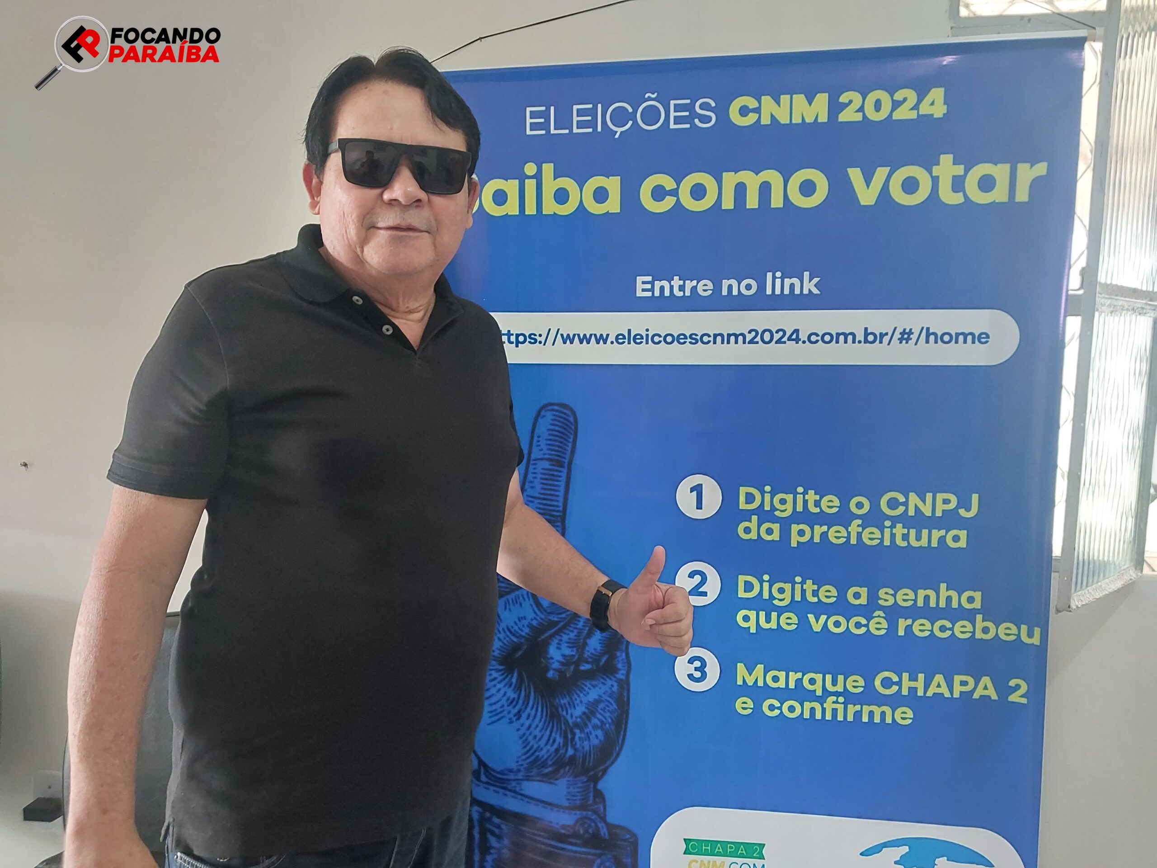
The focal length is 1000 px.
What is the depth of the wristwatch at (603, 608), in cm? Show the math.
Opposite edges: (613, 579), (596, 629)
Actual size ≈ 6.3 cm
Size in pixels = √((613 - 596)² + (629 - 579)²) = 53 px
Distance from the camera = focal length × actual size / size in pixels = 1000 × 6.3 / 53 = 118.9 cm
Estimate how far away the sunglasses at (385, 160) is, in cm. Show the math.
Opposite edges: (327, 151), (471, 168)
Actual size ≈ 16.3 cm
Size in pixels = √((471 - 327)² + (168 - 151)²) = 145 px
Distance from the camera = focal length × actual size / size in pixels = 1000 × 16.3 / 145 = 112.4 cm
